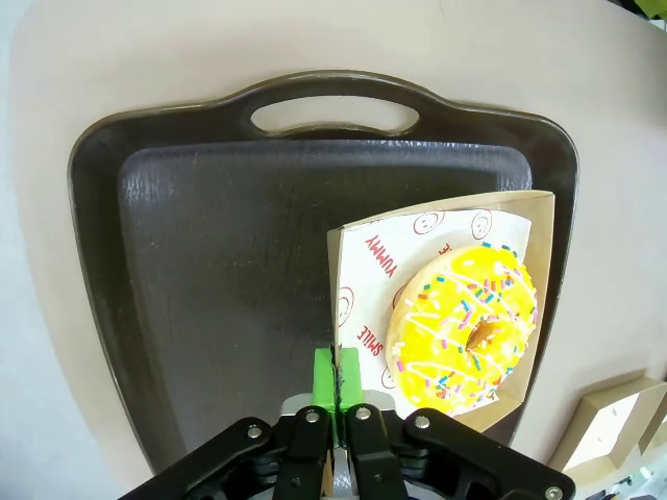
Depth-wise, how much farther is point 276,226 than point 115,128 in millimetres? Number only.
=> 44
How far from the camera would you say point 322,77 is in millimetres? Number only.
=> 155
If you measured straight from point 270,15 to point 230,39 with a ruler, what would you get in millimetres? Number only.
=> 25
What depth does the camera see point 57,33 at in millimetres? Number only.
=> 157
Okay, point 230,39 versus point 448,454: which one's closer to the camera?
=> point 448,454
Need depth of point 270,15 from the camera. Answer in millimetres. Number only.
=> 172
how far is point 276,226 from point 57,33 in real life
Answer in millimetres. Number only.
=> 189
